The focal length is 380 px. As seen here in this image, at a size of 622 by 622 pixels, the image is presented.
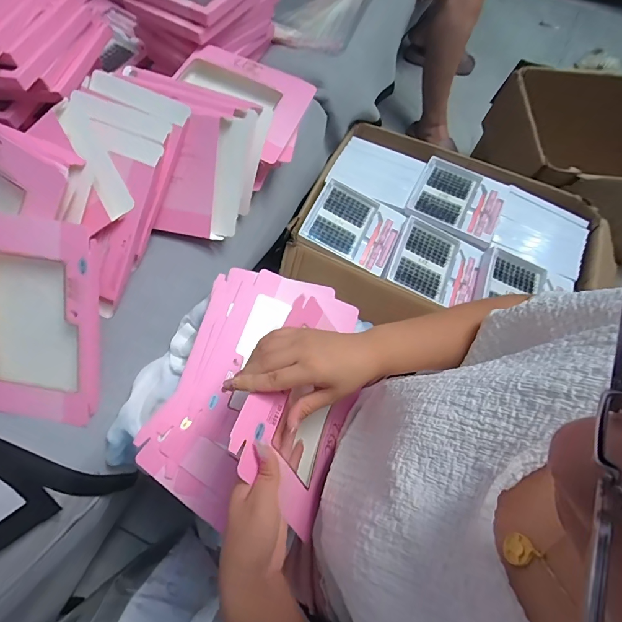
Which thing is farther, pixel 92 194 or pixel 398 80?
pixel 398 80

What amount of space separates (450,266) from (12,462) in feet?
2.361

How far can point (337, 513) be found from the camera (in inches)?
13.75

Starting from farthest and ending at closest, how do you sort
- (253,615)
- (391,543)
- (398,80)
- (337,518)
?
(398,80) → (337,518) → (253,615) → (391,543)

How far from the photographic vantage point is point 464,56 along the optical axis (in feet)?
4.292

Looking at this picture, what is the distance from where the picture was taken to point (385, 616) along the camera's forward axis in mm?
237

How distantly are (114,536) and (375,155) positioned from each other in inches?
38.41

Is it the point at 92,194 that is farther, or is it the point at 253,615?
the point at 92,194

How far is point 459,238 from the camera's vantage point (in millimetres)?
735

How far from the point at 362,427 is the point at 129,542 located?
67.9cm

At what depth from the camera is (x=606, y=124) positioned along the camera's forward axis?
1060mm

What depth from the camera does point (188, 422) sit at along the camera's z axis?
1.527 ft

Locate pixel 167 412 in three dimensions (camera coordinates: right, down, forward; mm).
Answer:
(-177, 125, 467)

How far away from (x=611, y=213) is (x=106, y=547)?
1277 millimetres

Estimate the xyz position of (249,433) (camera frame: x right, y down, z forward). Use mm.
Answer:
(-56, 111, 340)

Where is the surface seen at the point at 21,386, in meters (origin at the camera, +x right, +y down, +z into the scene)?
(-0.349, 0.091, 0.456)

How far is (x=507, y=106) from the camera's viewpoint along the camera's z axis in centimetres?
94.4

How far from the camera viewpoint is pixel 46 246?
41.1cm

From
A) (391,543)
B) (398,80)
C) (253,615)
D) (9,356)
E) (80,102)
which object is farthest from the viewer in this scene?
(398,80)

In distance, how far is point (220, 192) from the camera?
20.93 inches

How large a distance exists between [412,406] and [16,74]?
63.0 centimetres

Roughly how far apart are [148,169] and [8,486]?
388 mm

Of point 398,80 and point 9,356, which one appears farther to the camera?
point 398,80
